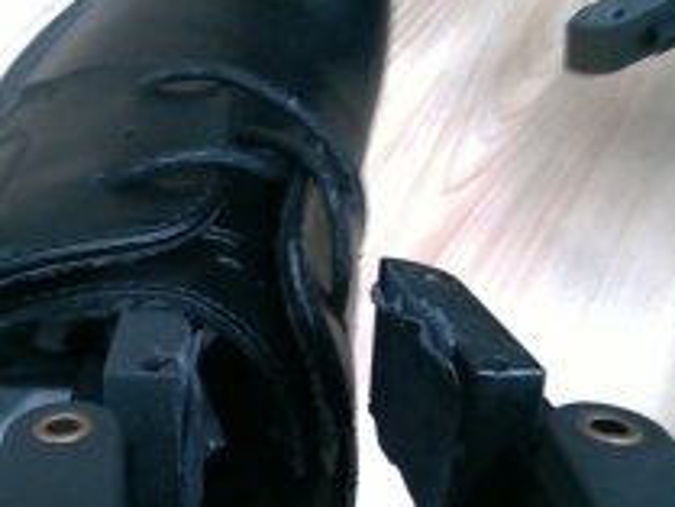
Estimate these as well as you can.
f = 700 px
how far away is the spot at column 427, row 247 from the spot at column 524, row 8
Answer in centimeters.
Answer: About 13.3 cm.
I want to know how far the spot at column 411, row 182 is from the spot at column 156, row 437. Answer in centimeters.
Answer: About 19.8 cm.
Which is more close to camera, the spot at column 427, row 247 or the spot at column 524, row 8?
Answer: The spot at column 427, row 247.
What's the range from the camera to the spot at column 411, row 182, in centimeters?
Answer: About 26.0 cm.
